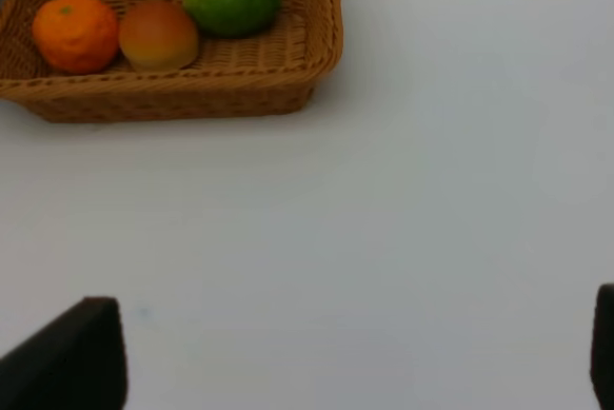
**How far must the jaws travel forward to reach the level of the light basket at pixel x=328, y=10? Tell me briefly.**
17.5 inches.

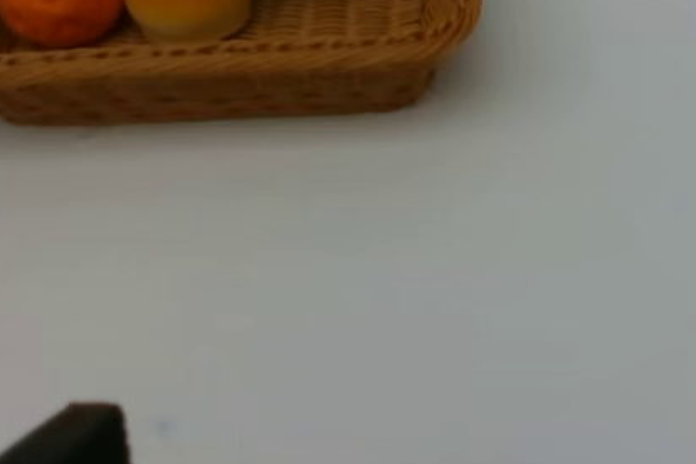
**How far must the jaws travel forward to reach the level of the tan basket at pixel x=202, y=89? Tell me briefly.**
15.5 inches.

